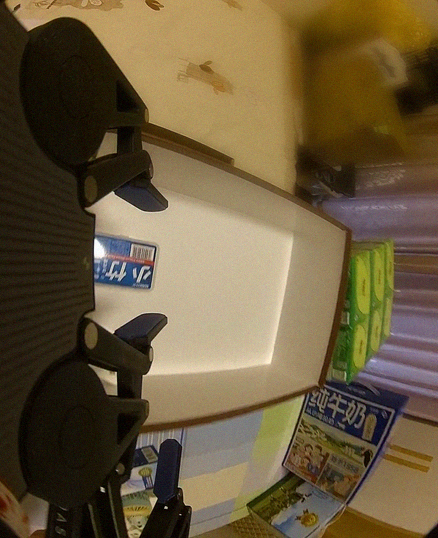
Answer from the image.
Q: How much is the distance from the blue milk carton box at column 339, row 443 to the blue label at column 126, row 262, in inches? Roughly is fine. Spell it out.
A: Twenty-one inches
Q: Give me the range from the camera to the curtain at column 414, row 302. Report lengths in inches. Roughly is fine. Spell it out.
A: Forty-two inches
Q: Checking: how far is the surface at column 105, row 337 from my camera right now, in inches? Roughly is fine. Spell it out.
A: Three inches
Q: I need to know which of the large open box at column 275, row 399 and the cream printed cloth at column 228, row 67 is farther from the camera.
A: The cream printed cloth
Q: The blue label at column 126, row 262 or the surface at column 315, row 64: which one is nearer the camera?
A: The blue label at column 126, row 262
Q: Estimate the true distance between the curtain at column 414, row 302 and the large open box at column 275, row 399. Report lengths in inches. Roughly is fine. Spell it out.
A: Forty-nine inches
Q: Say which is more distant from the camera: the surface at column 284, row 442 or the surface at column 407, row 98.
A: The surface at column 407, row 98
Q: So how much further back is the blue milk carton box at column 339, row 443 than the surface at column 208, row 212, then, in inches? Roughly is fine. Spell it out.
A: Two inches
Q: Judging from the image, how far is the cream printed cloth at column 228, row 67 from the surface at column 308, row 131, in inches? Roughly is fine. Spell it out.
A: Seventeen inches
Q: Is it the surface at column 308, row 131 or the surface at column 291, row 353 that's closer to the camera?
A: The surface at column 291, row 353
